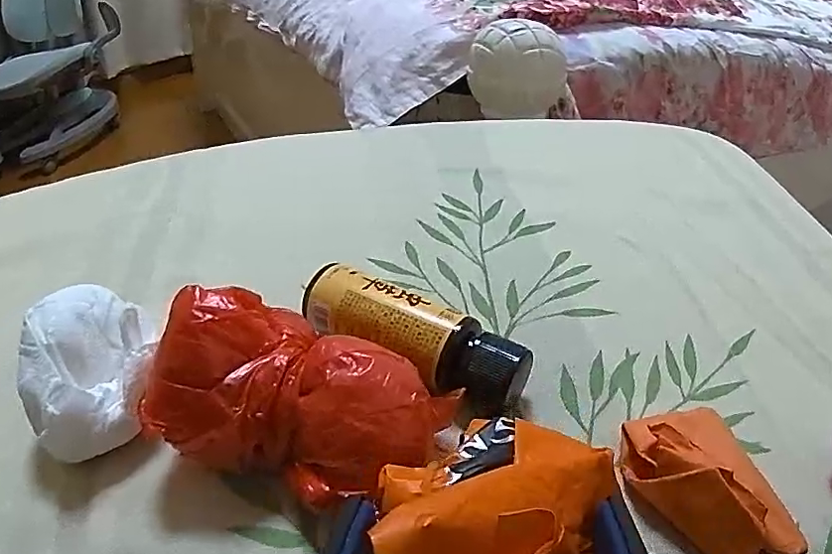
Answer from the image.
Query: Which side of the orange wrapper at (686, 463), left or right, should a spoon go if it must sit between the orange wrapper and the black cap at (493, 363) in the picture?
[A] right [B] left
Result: B
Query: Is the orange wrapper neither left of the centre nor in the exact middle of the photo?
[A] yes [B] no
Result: A
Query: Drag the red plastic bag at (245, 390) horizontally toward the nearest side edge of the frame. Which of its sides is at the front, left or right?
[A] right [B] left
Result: B
